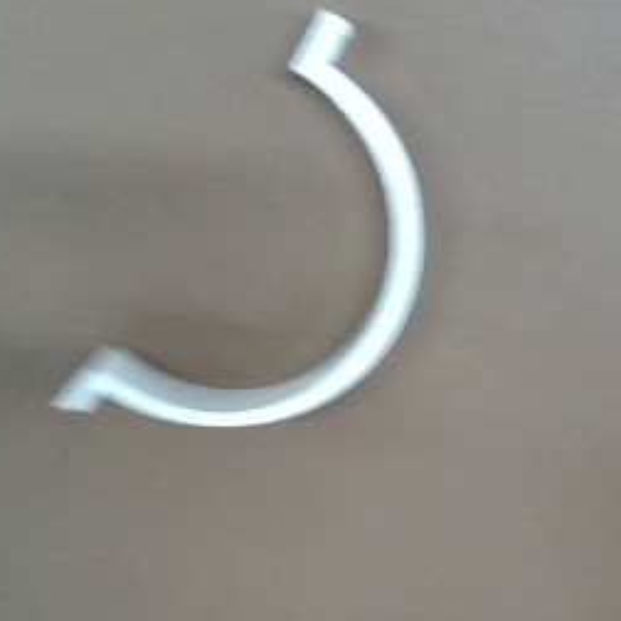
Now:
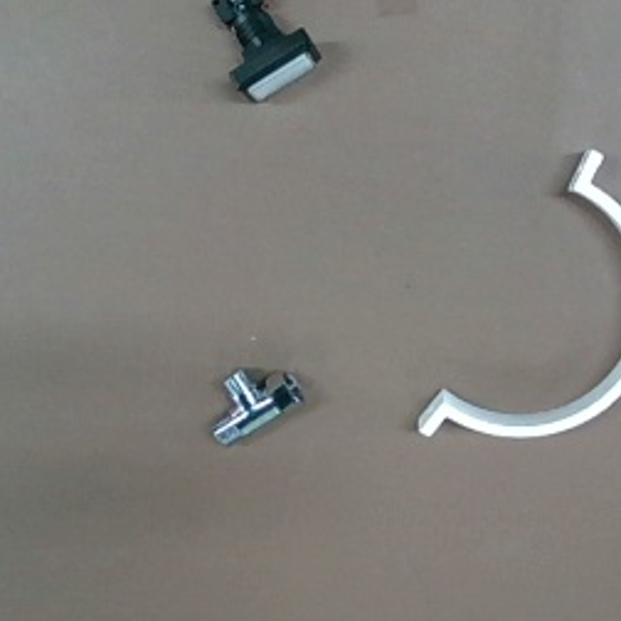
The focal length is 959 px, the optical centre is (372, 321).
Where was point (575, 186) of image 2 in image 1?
[300, 66]
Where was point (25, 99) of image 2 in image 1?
out of view
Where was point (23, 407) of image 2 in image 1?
out of view
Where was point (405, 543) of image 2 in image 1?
[60, 547]
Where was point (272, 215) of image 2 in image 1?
out of view
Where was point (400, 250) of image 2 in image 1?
[54, 138]
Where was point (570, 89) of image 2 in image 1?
out of view
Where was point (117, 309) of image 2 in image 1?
out of view
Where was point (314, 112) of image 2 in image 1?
out of view
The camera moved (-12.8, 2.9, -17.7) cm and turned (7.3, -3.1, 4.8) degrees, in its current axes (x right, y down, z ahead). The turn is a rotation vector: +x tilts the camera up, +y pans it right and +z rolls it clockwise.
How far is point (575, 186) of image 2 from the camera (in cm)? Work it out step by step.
Match in image 1: (300, 66)
Lens distortion: small
Without the rotation = (300, 66) rotated by (-7.3, 3.1, -4.8) degrees = (338, 198)
Shift in x = 338 - 575 = -237 px
Pixels from centre = 338 - 372 = -34 px
Depth = (focal length × move right - pixels from centre × move ahead) / shift = (959 × (-12.8) - (-34) × (-17.7)) / (-237) = (-12275.2 - 601.8) / (-237) = -12877 / (-237) = 54.3 cm
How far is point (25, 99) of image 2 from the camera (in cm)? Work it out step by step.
Match in image 1: out of view, so can't triangulate
Depth by eye ≈ 57.3 cm
